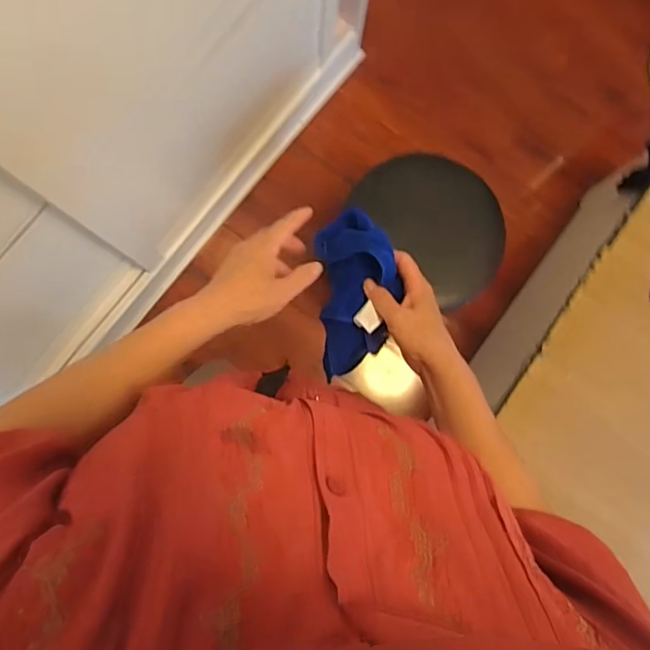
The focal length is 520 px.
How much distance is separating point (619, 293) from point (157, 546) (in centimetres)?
102.4

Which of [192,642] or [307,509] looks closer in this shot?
[192,642]

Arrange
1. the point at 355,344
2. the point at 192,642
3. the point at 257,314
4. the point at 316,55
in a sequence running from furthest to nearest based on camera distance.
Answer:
the point at 316,55
the point at 355,344
the point at 257,314
the point at 192,642

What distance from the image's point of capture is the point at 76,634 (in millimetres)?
200

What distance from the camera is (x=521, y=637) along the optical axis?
0.253 m

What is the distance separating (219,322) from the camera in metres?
0.457

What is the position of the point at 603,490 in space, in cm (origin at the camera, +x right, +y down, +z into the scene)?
(54.3, 32.3, 101.3)

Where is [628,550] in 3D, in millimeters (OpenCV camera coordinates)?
(577, 429, 987)

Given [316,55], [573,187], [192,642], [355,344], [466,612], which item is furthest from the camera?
[573,187]

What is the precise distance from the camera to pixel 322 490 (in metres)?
0.303

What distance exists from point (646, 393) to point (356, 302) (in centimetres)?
77.0

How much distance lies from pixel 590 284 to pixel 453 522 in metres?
0.846

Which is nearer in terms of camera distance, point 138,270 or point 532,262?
point 138,270

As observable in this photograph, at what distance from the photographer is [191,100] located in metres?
1.045

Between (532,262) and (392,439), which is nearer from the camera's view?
(392,439)

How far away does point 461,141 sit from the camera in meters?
1.456

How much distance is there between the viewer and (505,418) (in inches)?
37.50

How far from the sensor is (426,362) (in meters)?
0.522

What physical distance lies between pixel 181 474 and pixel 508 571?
0.612 feet

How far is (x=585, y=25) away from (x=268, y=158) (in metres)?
1.221

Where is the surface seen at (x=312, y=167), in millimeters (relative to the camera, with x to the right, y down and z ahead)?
(-37, -447, 1478)

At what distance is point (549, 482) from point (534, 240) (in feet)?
2.239

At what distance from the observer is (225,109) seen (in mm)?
1121
